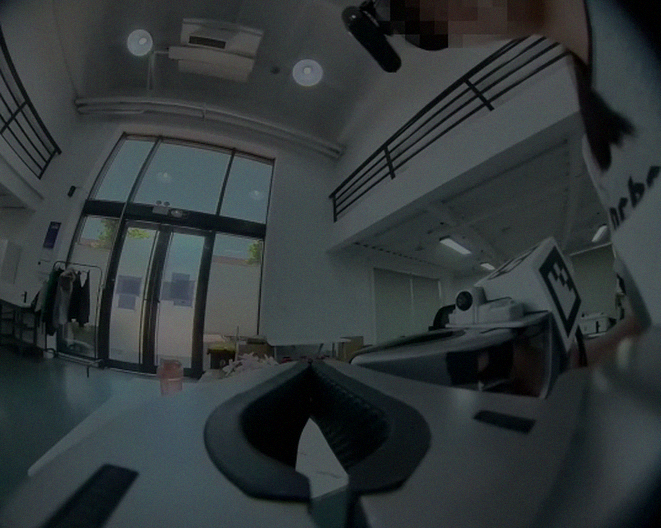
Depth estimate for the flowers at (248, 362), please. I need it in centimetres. Roughly 56 cm.
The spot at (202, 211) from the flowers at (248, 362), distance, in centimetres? Approximately 314 cm.
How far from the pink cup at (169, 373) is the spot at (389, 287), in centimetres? I get 434 cm.
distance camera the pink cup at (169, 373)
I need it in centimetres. The camera is 39 cm from the pink cup at (169, 373).
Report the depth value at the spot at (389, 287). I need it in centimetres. 430 cm, roughly.
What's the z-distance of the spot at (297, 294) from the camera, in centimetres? Roughly 301 cm.
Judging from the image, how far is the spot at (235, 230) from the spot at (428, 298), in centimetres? Roughly 527 cm in a straight line.
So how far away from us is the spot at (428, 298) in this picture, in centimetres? The depth is 514 cm.
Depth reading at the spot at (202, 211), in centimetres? I'd estimate 270 cm.
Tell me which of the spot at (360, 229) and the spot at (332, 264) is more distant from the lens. Farther: the spot at (332, 264)
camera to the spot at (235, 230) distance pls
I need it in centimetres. It's roughly 293 cm from the lens.
